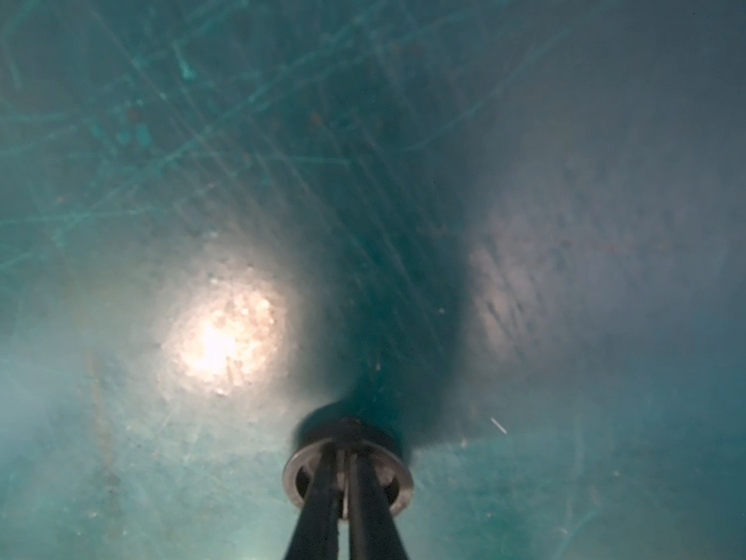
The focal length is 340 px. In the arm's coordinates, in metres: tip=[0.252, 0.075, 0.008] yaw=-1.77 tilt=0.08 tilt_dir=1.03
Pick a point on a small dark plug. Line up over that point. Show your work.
Small dark plug: at (399, 481)
Where the gripper would land: (335, 465)
Offset right in the image ≈ 0.017 m
Offset up in the image ≈ 0.001 m
Image right, in the arm's axes = (cos(yaw), sin(yaw)) = (cos(-1.77), sin(-1.77)) = (-0.198, -0.980)
Image up, in the arm's axes = (-sin(yaw), cos(yaw)) = (0.980, -0.198)
Move = offset right × image right + offset up × image up = 0.017 × (-0.198, -0.980) + 0.001 × (0.980, -0.198) = (-0.002, -0.017) m
New position = tip + move = (0.252, 0.075) + (-0.002, -0.017) = (0.250, 0.058) m
Length of the move = √((-0.002)² + (-0.017)²) = 0.017 m
Lined up already (within 0.02 m)? 0.017 < 0.02, so yes
